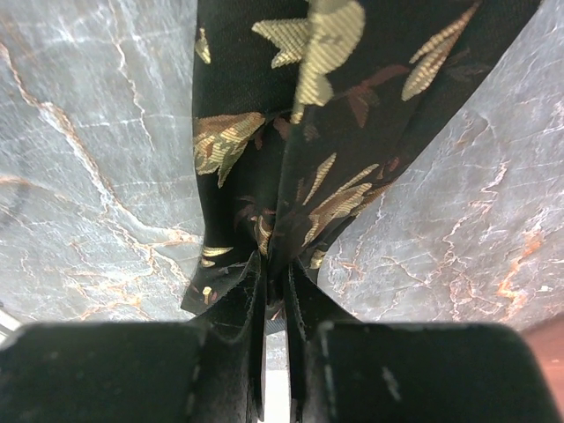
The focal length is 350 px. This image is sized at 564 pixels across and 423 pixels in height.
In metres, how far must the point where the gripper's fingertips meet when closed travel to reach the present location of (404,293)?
0.097

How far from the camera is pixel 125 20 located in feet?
0.246

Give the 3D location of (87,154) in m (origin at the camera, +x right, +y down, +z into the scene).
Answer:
(-0.059, -0.018, 0.105)

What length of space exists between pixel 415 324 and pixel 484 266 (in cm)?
17.3

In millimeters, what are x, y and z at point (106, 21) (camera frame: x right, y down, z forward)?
(-38, -42, 75)

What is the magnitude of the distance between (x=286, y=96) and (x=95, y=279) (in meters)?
0.140

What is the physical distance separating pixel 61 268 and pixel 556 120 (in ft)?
0.663

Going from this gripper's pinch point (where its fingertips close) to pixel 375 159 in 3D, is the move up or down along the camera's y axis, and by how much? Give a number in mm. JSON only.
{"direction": "up", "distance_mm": 37}

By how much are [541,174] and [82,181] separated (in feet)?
0.529

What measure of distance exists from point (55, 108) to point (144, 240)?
0.216 feet

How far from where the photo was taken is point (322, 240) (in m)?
0.135

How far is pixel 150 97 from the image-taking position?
0.298 ft

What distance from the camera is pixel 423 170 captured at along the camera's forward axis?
11.9 centimetres

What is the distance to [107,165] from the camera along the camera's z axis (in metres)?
0.109

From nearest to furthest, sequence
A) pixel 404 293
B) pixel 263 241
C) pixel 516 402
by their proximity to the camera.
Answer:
1. pixel 516 402
2. pixel 263 241
3. pixel 404 293

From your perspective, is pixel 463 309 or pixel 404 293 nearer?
pixel 404 293

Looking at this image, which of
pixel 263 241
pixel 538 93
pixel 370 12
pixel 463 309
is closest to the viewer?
pixel 370 12

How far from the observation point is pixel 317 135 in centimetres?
9.0

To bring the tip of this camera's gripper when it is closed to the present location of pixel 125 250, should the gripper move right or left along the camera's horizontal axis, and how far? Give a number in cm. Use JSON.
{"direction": "left", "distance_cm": 6.6}

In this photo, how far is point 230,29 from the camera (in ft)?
0.243

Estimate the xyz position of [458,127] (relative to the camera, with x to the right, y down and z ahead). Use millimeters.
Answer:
(54, -26, 104)

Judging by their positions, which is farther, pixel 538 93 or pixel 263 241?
pixel 263 241

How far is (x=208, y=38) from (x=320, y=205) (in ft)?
0.195

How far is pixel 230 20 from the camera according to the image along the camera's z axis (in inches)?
2.86

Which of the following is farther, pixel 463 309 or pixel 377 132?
pixel 463 309

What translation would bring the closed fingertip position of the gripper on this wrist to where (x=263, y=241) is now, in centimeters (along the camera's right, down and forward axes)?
(-0.4, -1.0, -2.1)

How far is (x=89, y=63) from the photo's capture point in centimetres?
8.2
